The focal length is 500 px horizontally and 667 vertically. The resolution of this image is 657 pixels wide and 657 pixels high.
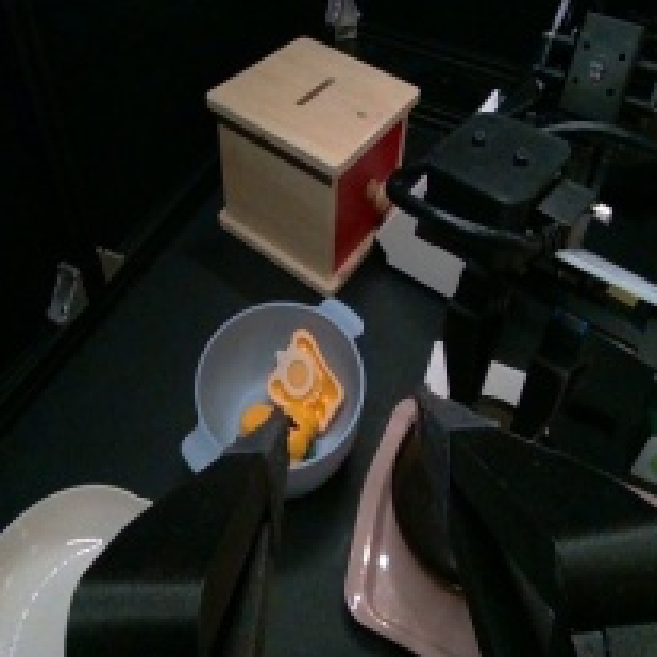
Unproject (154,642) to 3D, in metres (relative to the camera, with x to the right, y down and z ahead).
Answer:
(-0.024, 0.033, 0.069)

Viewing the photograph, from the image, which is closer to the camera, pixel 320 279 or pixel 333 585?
pixel 333 585

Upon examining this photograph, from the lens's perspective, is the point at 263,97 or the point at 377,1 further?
the point at 377,1

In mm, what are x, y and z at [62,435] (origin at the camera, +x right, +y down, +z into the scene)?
(-231, 70, 439)

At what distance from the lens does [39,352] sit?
0.467m

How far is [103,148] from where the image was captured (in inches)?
19.79

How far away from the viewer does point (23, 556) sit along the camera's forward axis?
36.2 centimetres

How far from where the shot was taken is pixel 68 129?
463 mm

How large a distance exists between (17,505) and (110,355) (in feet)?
0.423

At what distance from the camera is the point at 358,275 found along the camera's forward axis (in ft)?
1.878

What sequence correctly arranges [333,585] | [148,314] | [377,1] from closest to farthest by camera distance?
[333,585] → [148,314] → [377,1]

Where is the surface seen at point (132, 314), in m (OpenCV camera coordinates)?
(-0.202, -0.011, 0.522)

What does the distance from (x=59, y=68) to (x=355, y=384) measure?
0.327 metres

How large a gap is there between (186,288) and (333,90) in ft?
0.744

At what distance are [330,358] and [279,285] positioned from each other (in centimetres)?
13.4

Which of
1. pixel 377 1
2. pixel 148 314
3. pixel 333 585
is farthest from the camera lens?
pixel 377 1

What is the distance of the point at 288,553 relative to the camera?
0.385 meters

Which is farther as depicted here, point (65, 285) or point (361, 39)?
point (361, 39)

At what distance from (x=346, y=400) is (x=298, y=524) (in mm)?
89

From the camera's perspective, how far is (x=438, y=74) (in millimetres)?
821

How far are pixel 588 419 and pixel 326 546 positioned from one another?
269mm

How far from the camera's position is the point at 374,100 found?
0.542 meters

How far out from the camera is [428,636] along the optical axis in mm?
351
